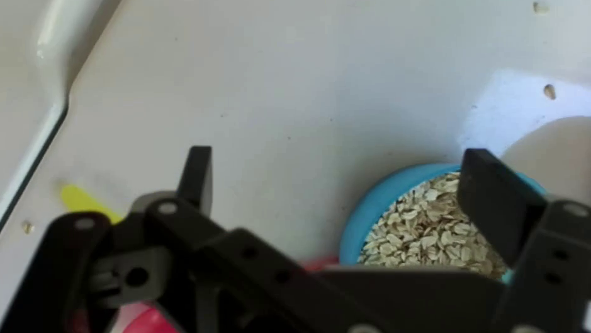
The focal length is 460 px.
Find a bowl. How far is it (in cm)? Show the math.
Pixel: (365, 216)
Opposite edges: (340, 248), (432, 164)
Apparent size = sqrt((432 - 340)^2 + (248 - 164)^2) = 125 px
True size: about 6.4 cm
Distance from the camera = focal length * true size / apparent size = 460 * 6.4 / 125 = 23.6 cm
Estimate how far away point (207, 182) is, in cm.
13.9
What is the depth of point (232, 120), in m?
0.255
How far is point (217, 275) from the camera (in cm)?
8.8
